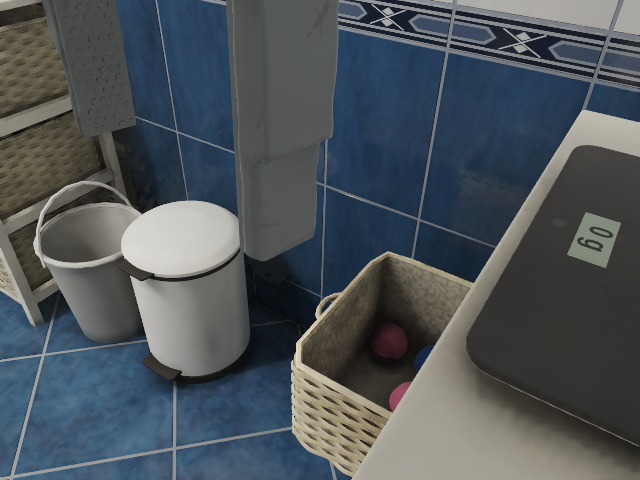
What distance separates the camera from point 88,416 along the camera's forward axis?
1.099m

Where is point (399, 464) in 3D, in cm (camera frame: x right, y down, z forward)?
(3.8, 10.8, 25.3)

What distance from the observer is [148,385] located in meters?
1.163

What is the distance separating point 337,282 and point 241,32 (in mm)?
1039

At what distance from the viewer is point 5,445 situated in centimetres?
104.3

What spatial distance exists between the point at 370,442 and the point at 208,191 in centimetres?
77.5

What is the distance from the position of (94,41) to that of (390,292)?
0.685 meters

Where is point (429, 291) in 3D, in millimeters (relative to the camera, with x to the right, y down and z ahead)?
(167, 78, 799)

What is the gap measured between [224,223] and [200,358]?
29.9 centimetres

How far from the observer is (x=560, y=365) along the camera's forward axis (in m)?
0.273

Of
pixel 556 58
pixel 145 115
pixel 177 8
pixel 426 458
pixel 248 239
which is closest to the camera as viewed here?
pixel 248 239

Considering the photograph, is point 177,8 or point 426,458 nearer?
point 426,458

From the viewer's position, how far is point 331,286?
1170 mm

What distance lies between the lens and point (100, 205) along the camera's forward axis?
1.242 m

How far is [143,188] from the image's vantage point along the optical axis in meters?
1.391

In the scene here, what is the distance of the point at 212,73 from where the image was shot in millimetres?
1038

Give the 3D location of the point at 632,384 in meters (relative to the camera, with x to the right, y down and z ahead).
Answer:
(0.157, 0.073, 0.264)

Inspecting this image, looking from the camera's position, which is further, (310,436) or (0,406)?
(0,406)

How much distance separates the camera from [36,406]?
111.5 centimetres

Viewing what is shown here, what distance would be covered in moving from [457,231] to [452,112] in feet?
0.695

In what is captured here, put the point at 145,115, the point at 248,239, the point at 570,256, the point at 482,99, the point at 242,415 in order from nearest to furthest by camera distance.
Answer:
1. the point at 248,239
2. the point at 570,256
3. the point at 482,99
4. the point at 242,415
5. the point at 145,115

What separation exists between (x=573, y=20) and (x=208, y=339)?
0.852 meters

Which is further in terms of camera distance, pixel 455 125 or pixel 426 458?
pixel 455 125
